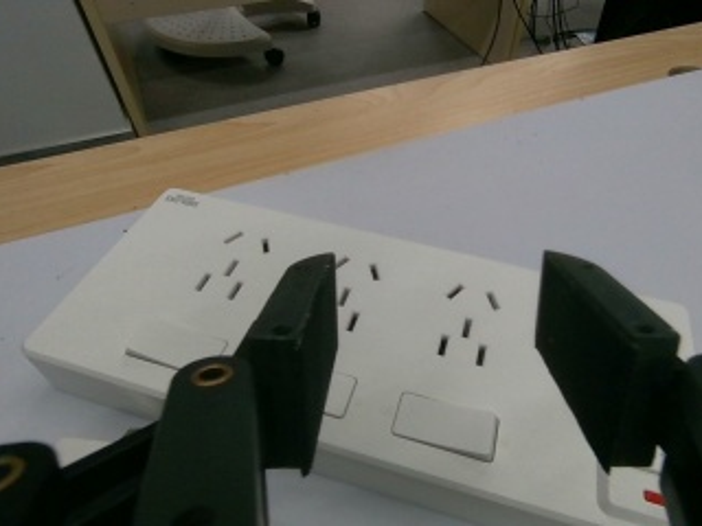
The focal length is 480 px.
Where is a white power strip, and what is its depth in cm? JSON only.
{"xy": [450, 432], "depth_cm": 13.6}
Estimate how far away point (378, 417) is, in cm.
14.0
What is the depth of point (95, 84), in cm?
112.2
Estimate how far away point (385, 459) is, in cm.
13.3
